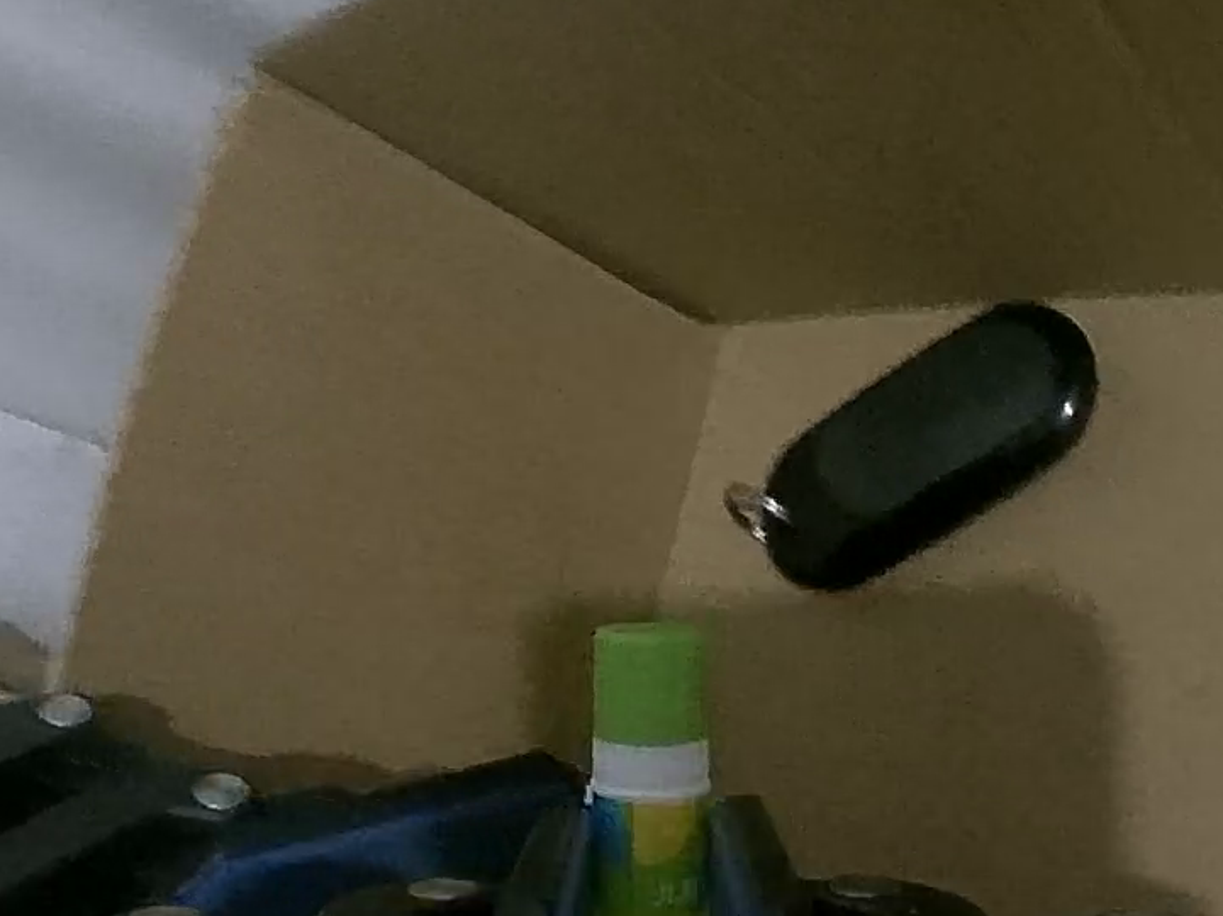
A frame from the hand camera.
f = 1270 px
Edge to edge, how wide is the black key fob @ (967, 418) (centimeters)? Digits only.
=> 2.8
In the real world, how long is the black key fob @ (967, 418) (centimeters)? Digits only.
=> 6.6
